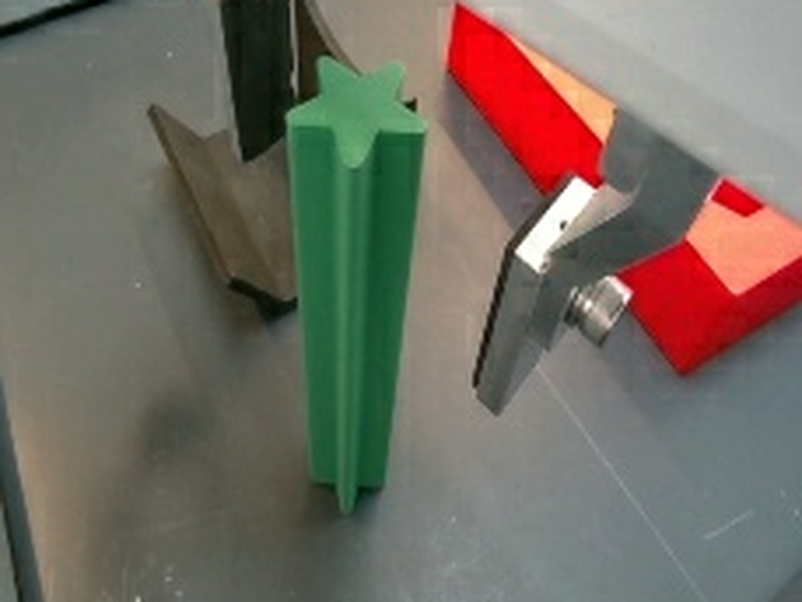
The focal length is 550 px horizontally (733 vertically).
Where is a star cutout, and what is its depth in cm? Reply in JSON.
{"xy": [358, 106], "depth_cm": 13.7}
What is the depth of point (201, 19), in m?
0.430
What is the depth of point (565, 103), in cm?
30.4
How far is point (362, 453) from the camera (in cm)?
22.9
